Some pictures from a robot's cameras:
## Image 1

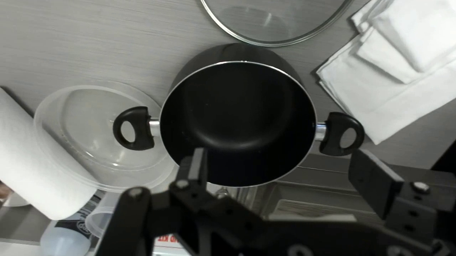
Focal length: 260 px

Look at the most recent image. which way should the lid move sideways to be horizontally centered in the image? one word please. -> Right
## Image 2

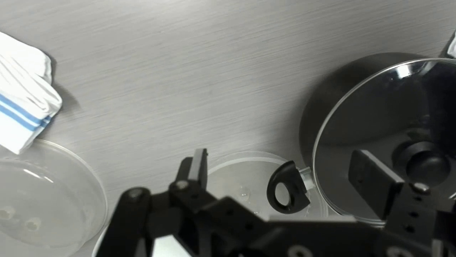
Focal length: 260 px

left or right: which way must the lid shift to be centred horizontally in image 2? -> Left
